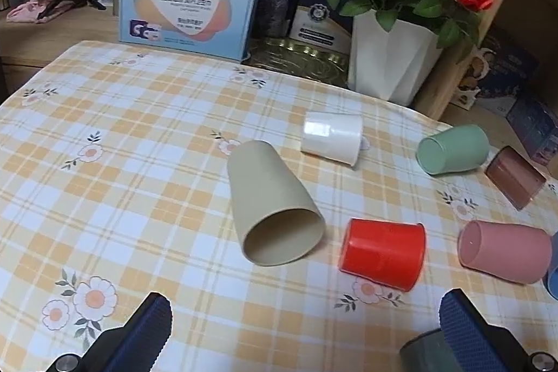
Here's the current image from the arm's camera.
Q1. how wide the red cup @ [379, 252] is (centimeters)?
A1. 6.9 cm.

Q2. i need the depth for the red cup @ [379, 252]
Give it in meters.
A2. 0.268 m.

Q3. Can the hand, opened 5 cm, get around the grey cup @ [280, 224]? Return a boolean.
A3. False

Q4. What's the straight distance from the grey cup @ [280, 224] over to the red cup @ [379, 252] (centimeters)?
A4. 9.5 cm.

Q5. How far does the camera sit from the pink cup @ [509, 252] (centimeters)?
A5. 31.0 cm.

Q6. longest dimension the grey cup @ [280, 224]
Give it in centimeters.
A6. 11.6 cm.

